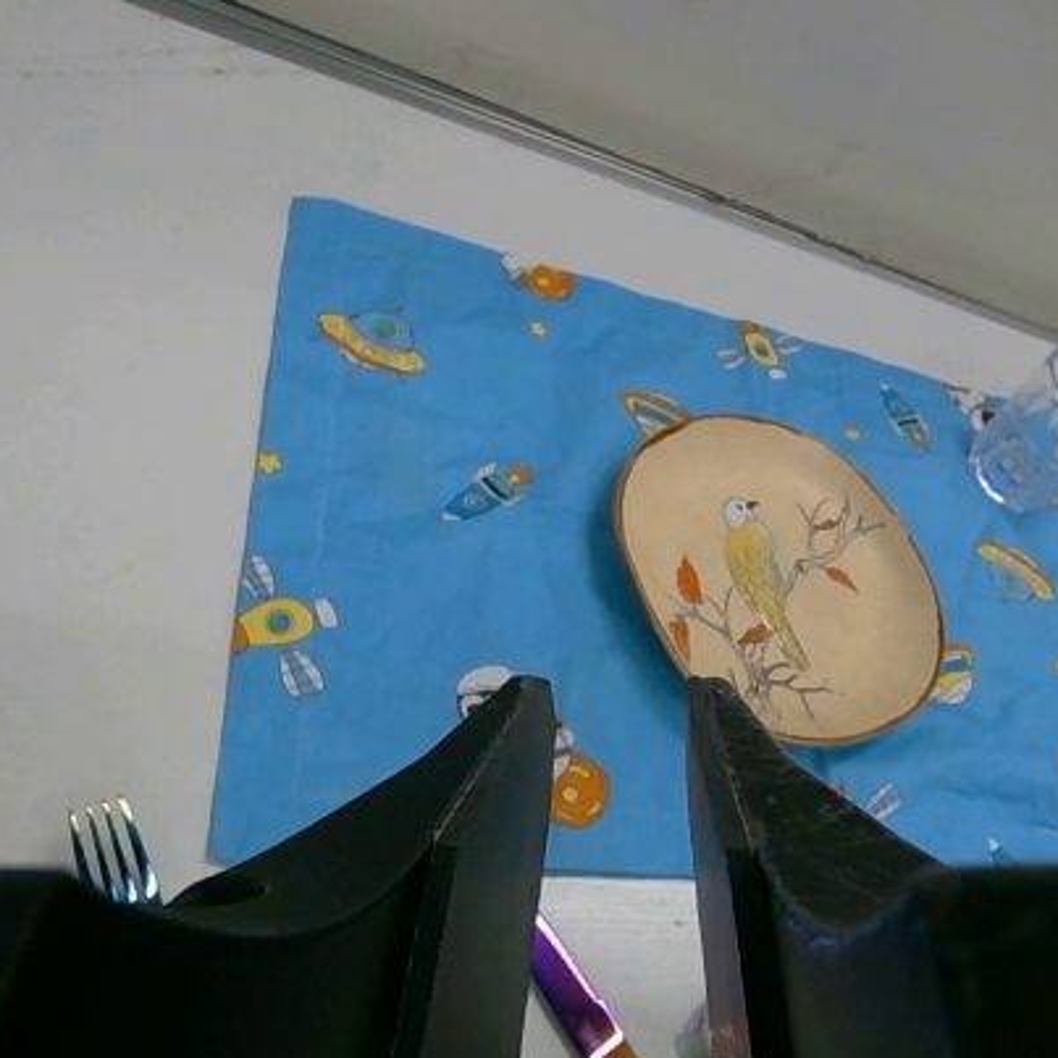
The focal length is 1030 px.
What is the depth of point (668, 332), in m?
0.624
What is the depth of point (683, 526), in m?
0.543
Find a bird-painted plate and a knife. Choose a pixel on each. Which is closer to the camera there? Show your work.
Bird-painted plate: pixel (783, 581), depth ≈ 55.7 cm
Knife: pixel (578, 1012), depth ≈ 40.3 cm
Compare the depths: 40.3 < 55.7
Closer: knife
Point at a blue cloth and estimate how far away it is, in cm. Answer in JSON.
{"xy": [450, 434], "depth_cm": 51.4}
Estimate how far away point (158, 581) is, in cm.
41.4
